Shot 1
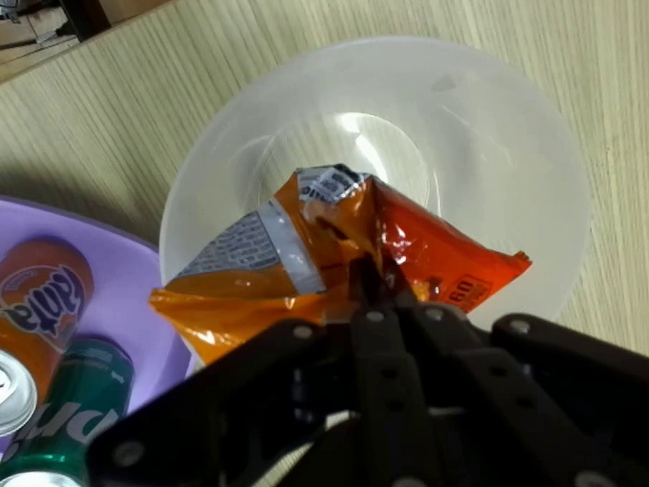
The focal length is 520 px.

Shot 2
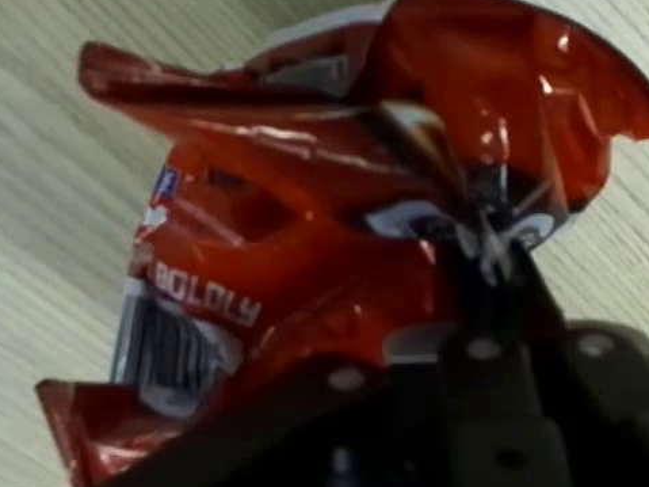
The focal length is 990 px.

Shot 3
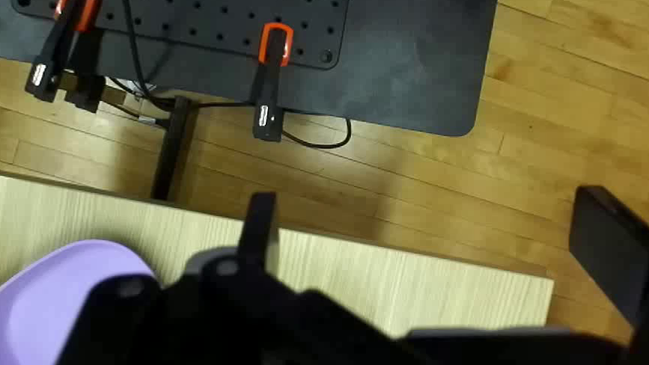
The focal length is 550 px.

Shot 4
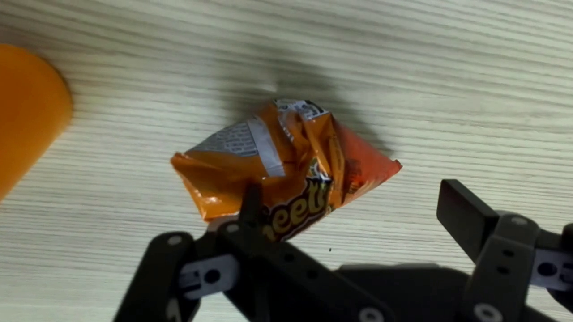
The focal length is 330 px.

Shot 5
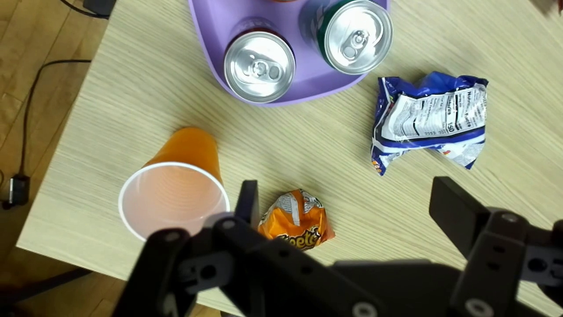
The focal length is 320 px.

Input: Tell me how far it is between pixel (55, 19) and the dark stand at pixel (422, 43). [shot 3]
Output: 13.5 inches.
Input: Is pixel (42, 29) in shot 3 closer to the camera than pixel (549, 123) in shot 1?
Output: No.
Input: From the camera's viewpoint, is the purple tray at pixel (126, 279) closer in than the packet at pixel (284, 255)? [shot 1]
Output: No.
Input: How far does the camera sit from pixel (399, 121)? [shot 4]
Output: 8.0 inches.
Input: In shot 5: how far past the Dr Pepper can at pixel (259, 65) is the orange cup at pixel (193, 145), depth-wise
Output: 2.8 inches.
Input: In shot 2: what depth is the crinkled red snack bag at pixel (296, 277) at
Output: 6.1 inches.
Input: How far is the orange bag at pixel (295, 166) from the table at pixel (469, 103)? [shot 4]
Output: 4.9 inches.
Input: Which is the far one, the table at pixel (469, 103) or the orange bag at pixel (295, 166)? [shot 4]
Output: The table.
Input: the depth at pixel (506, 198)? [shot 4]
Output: 9.3 inches.
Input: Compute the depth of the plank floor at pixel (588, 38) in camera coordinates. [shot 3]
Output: 53.1 inches.
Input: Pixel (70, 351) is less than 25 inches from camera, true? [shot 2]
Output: Yes.
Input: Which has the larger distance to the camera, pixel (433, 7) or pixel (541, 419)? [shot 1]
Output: Pixel (433, 7).
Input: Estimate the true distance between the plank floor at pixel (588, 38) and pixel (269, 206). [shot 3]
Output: 56.1 inches.
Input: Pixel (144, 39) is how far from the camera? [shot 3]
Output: 20.0 inches.
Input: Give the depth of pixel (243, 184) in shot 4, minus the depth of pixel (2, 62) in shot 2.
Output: -3.6 inches.
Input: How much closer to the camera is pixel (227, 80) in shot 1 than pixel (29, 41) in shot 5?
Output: 27.3 inches.
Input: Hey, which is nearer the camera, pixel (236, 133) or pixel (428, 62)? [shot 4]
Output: Pixel (236, 133).
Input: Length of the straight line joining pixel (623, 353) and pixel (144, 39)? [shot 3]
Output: 19.6 inches.
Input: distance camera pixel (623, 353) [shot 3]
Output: 3.4 inches.
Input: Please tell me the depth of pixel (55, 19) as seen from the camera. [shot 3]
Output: 19.3 inches.
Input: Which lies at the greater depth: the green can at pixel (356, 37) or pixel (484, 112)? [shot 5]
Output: Pixel (484, 112).
